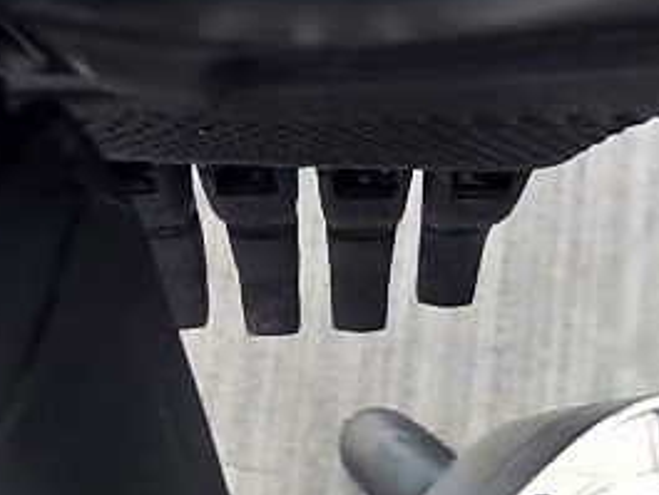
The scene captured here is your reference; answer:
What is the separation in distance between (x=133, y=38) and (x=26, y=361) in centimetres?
2.5

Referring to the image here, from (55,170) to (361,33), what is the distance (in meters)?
0.026

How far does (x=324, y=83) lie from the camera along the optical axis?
2.44 inches

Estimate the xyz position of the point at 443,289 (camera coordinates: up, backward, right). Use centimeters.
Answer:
(-1.0, -17.1, 2.6)

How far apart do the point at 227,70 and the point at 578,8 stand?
0.027 meters

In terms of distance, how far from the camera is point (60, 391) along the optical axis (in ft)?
0.184

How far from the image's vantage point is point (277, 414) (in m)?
0.691

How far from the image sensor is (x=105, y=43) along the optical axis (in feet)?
0.186

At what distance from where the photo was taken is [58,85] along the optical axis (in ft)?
0.201

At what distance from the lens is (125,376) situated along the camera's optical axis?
0.206ft

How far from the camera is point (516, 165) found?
0.090m

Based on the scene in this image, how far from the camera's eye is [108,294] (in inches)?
2.44

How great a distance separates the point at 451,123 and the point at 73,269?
0.127ft

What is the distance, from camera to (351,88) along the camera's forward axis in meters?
0.064

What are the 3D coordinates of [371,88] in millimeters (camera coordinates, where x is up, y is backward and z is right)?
(14, -64, 4)

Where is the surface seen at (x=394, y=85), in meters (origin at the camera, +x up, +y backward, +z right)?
(0.014, -0.063, 0.006)
